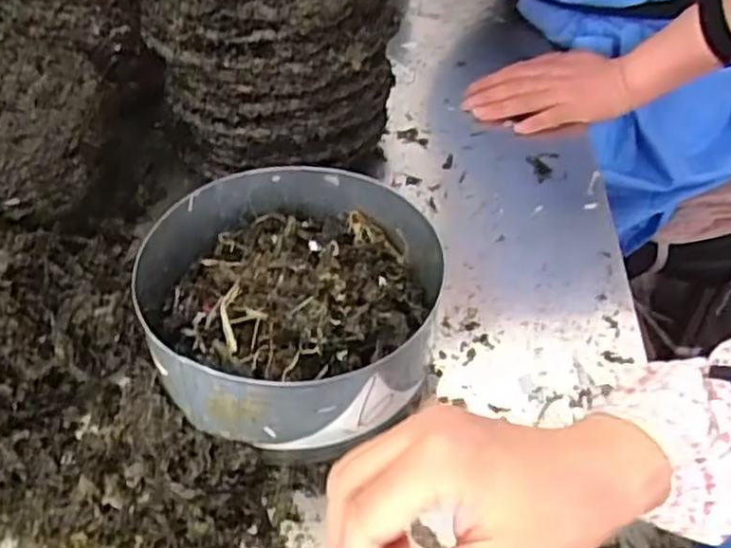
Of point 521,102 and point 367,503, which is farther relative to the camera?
point 521,102

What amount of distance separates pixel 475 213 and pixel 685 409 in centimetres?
35.0

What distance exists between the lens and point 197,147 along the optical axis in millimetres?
661

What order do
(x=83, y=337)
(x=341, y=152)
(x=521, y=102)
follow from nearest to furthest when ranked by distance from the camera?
(x=83, y=337)
(x=341, y=152)
(x=521, y=102)

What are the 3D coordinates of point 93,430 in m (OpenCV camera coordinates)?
(-0.186, 0.107, 0.469)

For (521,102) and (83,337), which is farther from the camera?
(521,102)

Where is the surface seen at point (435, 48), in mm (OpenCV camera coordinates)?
(81, -273, 905)

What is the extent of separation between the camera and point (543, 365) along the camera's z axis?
53.3cm

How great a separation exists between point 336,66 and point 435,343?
239mm

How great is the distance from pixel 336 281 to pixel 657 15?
54.8 centimetres

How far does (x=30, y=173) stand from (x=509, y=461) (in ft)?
1.451

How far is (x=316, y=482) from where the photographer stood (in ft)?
1.481

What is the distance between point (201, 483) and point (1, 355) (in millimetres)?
160

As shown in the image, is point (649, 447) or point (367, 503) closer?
point (367, 503)

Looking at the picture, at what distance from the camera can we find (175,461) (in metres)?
0.443

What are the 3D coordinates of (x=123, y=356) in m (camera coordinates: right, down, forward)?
(-0.178, 0.061, 0.508)

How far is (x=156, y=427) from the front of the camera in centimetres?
44.2

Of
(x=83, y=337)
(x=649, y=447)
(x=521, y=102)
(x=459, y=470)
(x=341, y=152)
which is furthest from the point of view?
(x=521, y=102)

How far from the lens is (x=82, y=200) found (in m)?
0.597

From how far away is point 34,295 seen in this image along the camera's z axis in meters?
0.496

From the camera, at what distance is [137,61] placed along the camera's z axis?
0.716 m

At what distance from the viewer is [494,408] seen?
0.504 meters

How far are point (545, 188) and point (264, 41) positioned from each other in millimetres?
295
